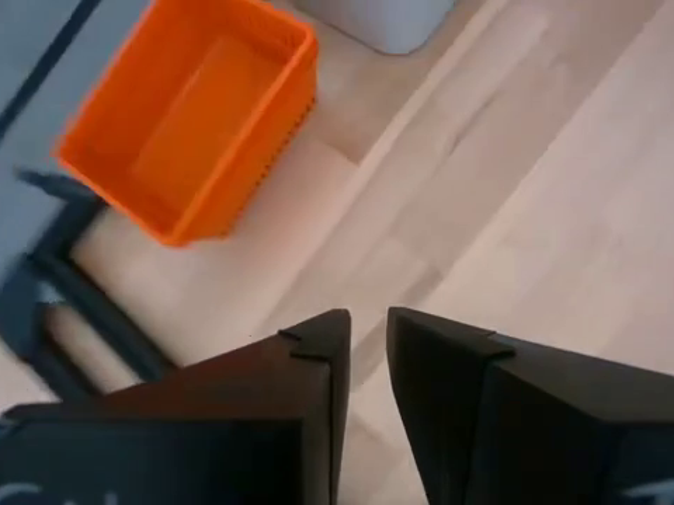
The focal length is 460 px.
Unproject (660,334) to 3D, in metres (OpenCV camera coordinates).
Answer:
(0.191, 0.048, 0.271)

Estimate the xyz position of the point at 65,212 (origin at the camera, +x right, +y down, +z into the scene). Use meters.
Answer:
(-0.213, -0.031, 0.347)

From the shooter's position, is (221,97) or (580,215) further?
(221,97)

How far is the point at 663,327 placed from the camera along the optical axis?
27.1 centimetres

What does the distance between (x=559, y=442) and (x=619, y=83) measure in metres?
0.33

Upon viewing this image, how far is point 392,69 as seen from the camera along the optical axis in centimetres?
33.4

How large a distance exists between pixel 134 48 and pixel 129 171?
92 millimetres

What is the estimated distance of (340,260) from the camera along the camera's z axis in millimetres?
315

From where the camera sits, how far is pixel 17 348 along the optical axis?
0.33 meters

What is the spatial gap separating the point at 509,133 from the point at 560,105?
38 millimetres

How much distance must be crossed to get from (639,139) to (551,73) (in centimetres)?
7.1

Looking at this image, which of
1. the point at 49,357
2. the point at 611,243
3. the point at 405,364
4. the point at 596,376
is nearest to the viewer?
the point at 596,376

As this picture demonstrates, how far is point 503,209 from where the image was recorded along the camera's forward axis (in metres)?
0.30

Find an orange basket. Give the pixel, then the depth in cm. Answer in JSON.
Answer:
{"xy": [195, 119], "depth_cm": 35.2}

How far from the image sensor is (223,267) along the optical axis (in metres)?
0.33

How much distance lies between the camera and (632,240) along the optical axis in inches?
11.15

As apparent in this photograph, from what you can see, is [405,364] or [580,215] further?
[580,215]

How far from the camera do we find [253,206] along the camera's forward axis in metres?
0.33
